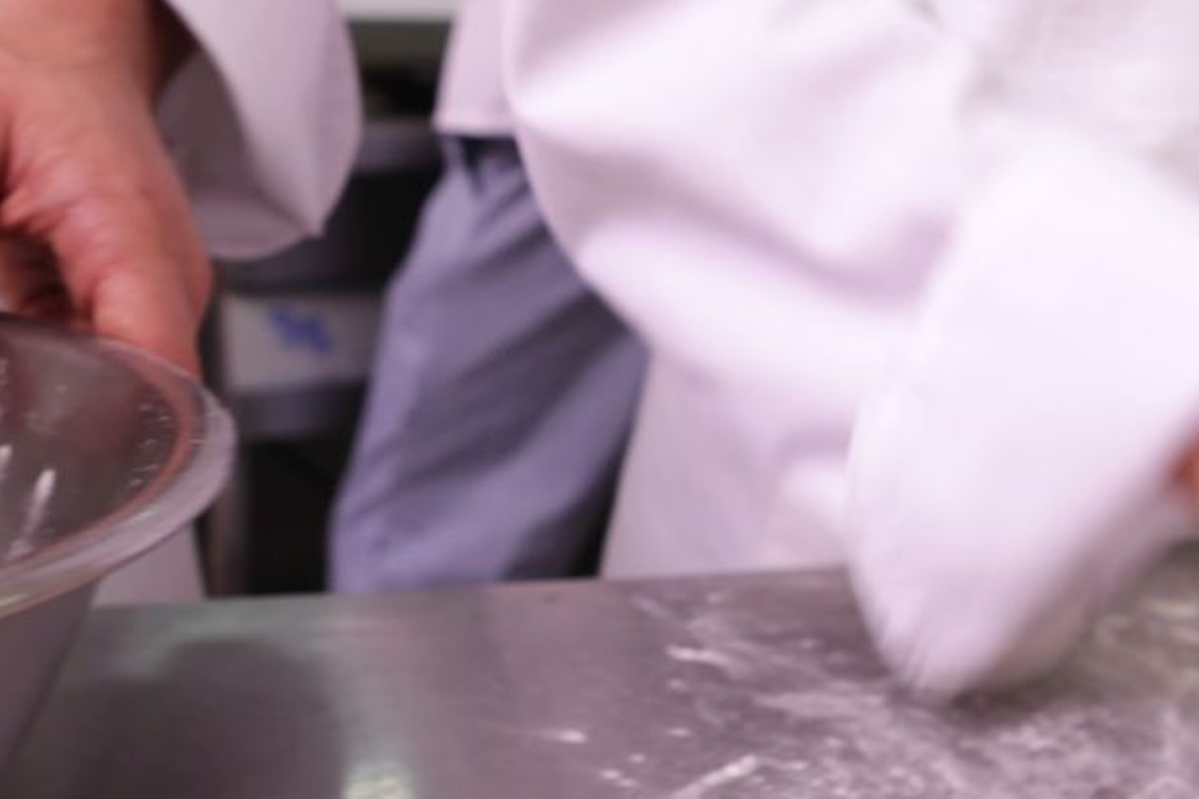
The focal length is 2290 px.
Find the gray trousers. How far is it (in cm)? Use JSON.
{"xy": [486, 400], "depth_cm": 116.2}
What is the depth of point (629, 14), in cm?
64.4
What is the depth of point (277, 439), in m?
1.658
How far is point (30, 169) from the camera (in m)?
0.648
